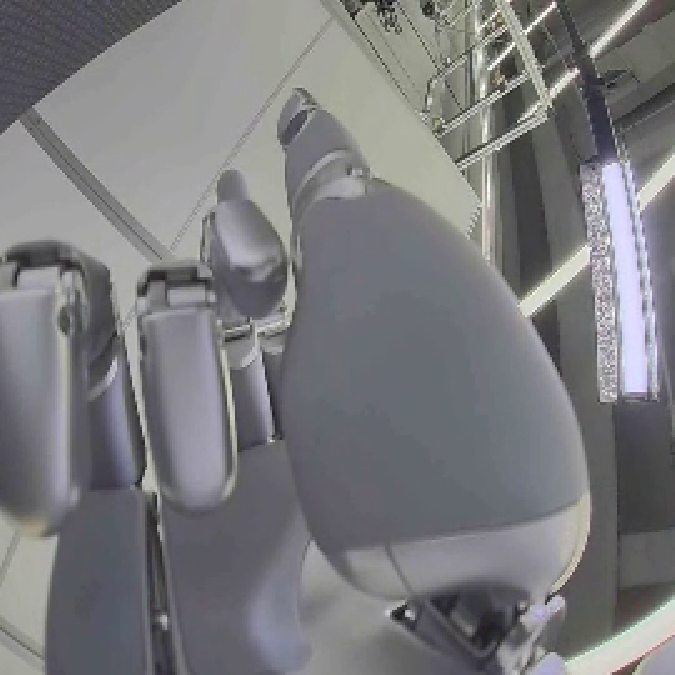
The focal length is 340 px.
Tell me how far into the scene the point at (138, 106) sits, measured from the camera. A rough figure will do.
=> 0.74 m
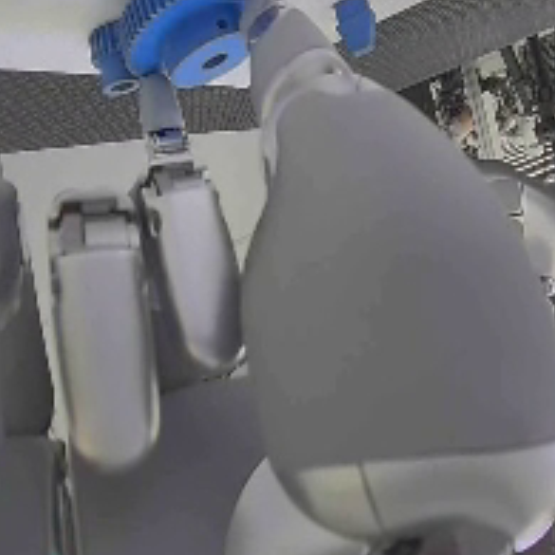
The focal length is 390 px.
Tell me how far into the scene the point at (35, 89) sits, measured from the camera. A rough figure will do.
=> 0.16 m
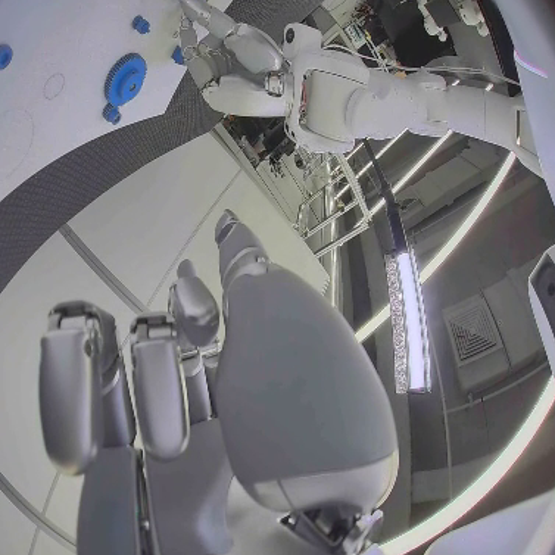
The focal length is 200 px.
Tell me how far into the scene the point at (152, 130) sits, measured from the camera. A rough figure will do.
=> 0.31 m
